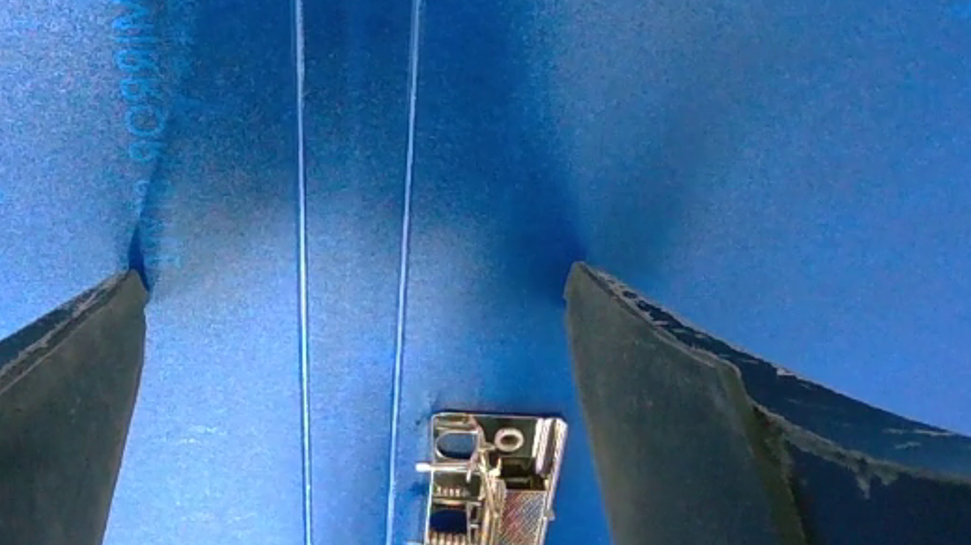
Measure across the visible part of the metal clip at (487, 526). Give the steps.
True size ≈ 2.6 cm
Edges: (429, 523), (546, 529)
Size in pixels = √((546 - 429)² + (529 - 523)²) = 117 px
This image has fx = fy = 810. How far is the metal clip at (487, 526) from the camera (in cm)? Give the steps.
Distance = focal length · true size / size in pixels = 810 · 2.6 / 117 = 18.0 cm
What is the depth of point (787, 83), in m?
0.133
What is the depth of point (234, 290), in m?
0.152
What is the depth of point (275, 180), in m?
0.141
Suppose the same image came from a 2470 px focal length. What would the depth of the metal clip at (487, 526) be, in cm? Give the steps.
Distance = focal length · true size / size in pixels = 2470 · 2.6 / 117 = 54.9 cm
